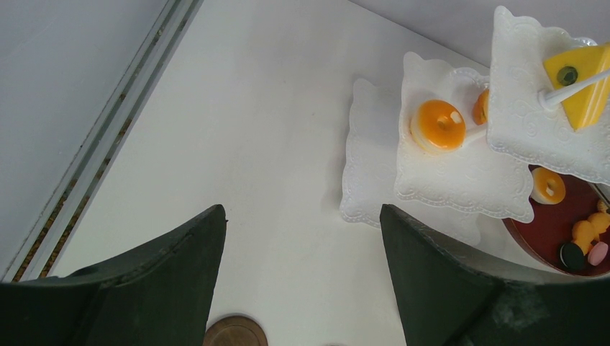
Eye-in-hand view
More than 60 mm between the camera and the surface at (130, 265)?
yes
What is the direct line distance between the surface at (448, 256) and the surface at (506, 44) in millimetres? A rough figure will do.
288 mm
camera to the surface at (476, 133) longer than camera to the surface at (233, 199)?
no
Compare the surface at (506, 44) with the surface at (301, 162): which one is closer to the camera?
the surface at (506, 44)
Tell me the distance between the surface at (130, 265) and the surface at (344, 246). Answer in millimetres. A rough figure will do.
415 mm
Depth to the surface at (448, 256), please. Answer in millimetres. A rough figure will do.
84 mm
